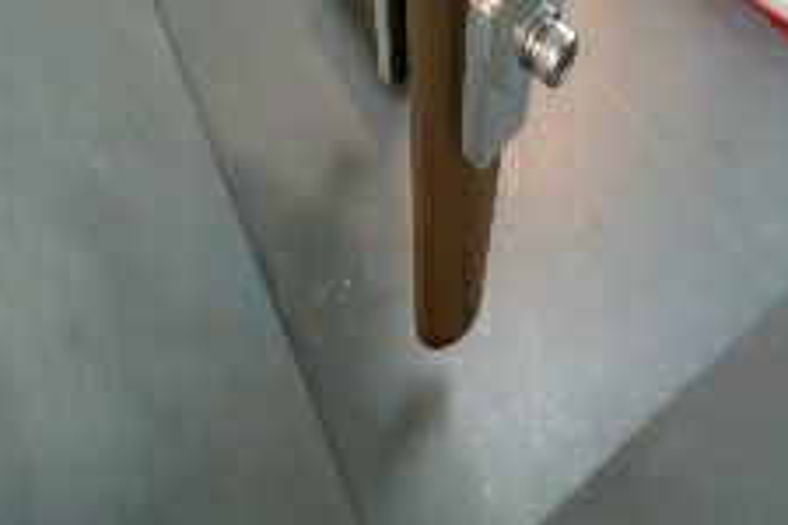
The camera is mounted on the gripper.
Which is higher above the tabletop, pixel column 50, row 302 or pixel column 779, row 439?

Pixel column 50, row 302 is higher.

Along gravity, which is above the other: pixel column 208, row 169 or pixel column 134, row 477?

It's pixel column 134, row 477.

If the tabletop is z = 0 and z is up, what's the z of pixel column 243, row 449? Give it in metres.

It's 0.042 meters up.

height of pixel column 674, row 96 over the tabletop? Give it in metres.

Its height is 0.000 meters.

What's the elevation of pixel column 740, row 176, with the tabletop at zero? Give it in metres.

Its height is 0.000 meters.

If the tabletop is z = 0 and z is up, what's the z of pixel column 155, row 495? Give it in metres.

It's 0.068 meters up.

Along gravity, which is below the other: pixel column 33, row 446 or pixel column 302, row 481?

It's pixel column 302, row 481.

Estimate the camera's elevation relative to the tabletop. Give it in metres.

It's 0.272 meters up.

